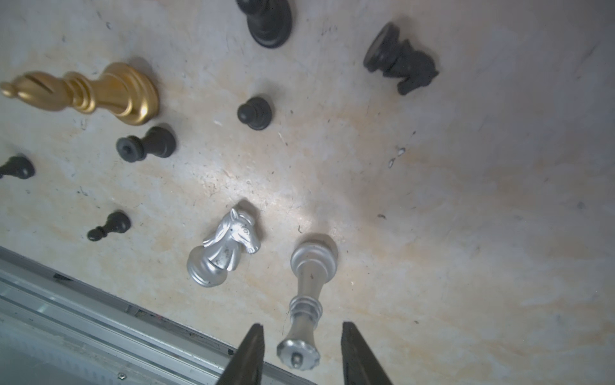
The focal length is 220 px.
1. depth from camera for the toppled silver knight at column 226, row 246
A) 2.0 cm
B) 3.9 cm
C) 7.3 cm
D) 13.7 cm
D)
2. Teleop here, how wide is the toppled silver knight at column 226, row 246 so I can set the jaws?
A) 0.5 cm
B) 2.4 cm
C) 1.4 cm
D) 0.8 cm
B)
